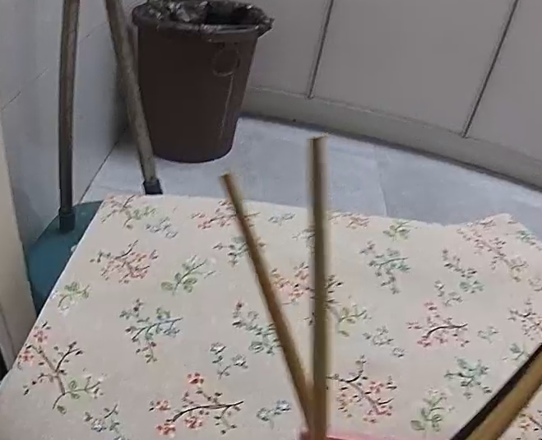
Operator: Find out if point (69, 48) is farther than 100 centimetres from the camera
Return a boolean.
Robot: false
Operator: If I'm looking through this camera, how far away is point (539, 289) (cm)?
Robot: approx. 47.5 centimetres
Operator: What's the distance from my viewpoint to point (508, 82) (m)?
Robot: approx. 1.130 metres
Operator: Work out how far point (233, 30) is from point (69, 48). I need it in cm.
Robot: approx. 42.6 centimetres
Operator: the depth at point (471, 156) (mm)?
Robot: approx. 1271 millimetres
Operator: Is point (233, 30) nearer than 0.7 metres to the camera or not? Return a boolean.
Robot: false
